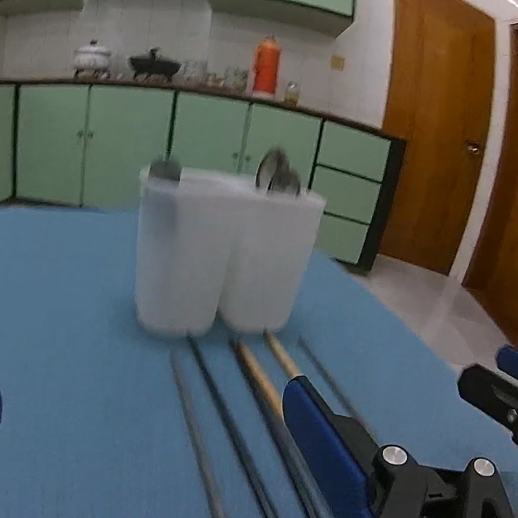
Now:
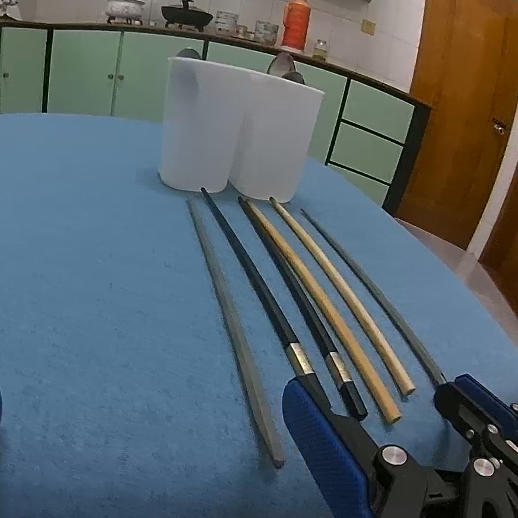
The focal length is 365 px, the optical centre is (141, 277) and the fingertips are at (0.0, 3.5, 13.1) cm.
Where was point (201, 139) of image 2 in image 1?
[182, 281]
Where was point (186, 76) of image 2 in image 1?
[164, 205]
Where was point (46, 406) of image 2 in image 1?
out of view
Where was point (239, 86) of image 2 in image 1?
[225, 214]
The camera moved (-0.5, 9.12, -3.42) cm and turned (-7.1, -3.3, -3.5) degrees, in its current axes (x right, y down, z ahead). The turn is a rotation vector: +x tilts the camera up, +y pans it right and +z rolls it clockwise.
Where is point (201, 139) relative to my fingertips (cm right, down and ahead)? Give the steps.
In image 1: (182, 281)
Lens distortion: too large to triangulate
Estimated depth ≈ 30.1 cm
Right of the camera ≈ 5.3 cm
Down from the camera ≈ -12.1 cm
From the fingertips = (right, down, depth) - fingertips = (5.3, -12.1, 30.1) - (0.0, 3.5, 13.1) = (5.3, -15.6, 17.0) cm
Would the fingertips close on that exact spot? no
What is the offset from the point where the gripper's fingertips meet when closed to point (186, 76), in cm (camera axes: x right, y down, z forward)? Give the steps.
In image 1: (164, 205)
Lens distortion: too large to triangulate
Estimated depth ≈ 27.1 cm
Right of the camera ≈ 3.7 cm
Down from the camera ≈ -16.9 cm
From the fingertips = (right, down, depth) - fingertips = (3.7, -16.9, 27.1) - (0.0, 3.5, 13.1) = (3.7, -20.4, 14.0) cm
Would the fingertips close on that exact spot? no
